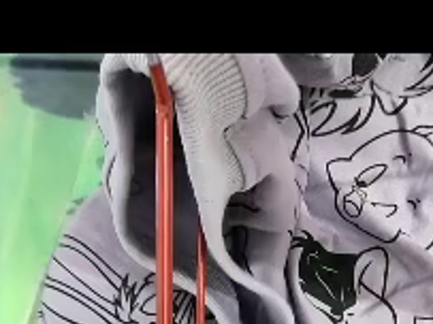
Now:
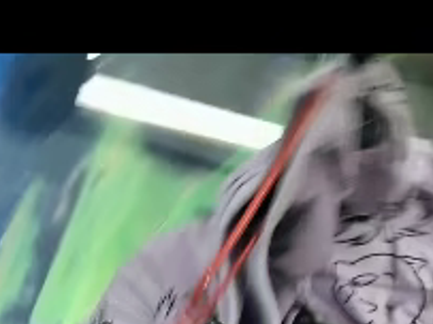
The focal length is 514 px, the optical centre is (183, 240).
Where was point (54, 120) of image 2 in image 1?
out of view
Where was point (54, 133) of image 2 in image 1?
out of view
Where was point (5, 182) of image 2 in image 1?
out of view
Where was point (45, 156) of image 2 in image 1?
out of view
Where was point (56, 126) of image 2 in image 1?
out of view
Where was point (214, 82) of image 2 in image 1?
out of view
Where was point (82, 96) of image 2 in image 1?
out of view
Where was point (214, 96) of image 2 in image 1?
out of view
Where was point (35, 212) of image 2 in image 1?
out of view
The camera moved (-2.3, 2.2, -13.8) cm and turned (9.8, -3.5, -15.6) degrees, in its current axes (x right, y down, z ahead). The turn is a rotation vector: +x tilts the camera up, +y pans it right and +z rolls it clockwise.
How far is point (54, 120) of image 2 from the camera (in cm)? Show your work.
Match in image 1: out of view, so can't triangulate
Depth ≈ 63.7 cm
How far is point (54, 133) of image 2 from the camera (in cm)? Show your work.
Match in image 1: out of view, so can't triangulate
Depth ≈ 62.8 cm
